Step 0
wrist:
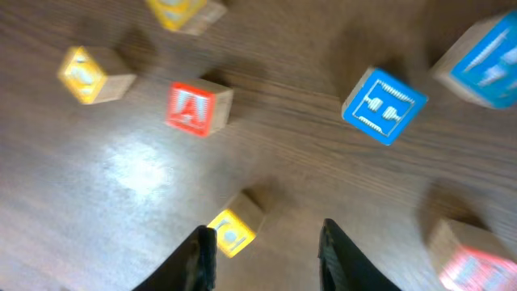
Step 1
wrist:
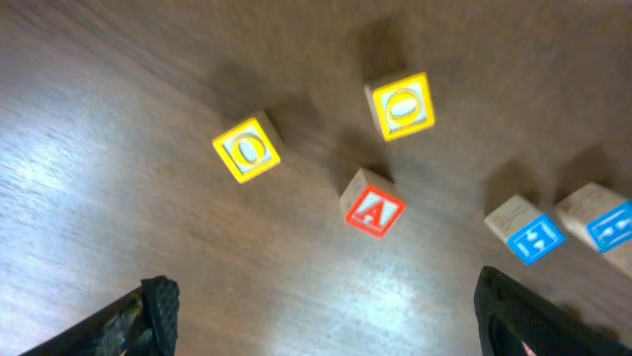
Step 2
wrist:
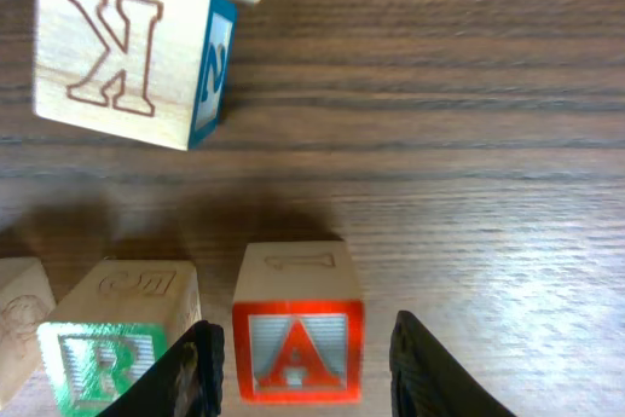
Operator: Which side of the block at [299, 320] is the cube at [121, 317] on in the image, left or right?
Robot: left
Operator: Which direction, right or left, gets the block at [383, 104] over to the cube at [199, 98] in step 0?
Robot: left
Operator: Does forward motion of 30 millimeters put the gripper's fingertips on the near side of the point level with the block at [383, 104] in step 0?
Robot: Yes.
